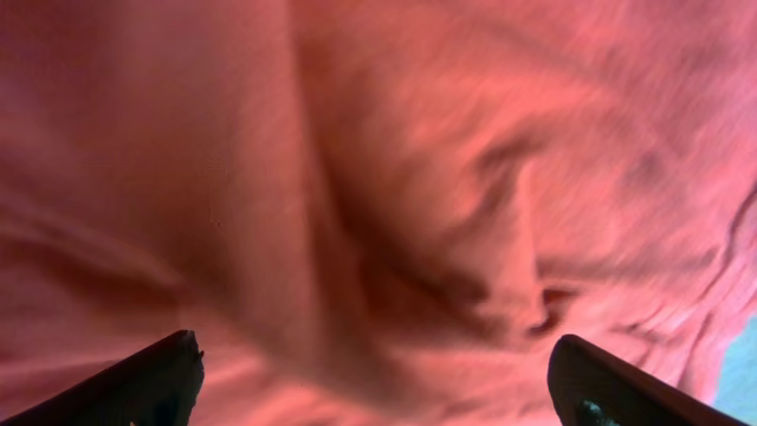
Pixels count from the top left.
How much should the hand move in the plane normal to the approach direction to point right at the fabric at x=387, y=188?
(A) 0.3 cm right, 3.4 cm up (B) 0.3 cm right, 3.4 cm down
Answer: (A) 0.3 cm right, 3.4 cm up
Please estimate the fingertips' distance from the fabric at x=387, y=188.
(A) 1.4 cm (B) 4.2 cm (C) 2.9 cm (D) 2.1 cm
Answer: (B) 4.2 cm
